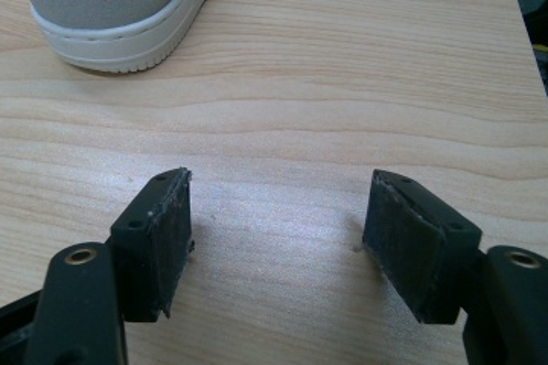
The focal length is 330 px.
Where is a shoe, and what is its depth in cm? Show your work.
Location: (111, 35)
Opposite edges: (44, 36), (181, 36)
Span in the image = 181 - 44 = 137 px
Physical span ≈ 5.2 cm
Distance = focal length × physical span / span in the image = 330 × 5.2 / 137 = 12.5 cm
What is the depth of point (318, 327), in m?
0.094
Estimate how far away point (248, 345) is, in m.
0.092
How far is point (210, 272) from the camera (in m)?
0.101
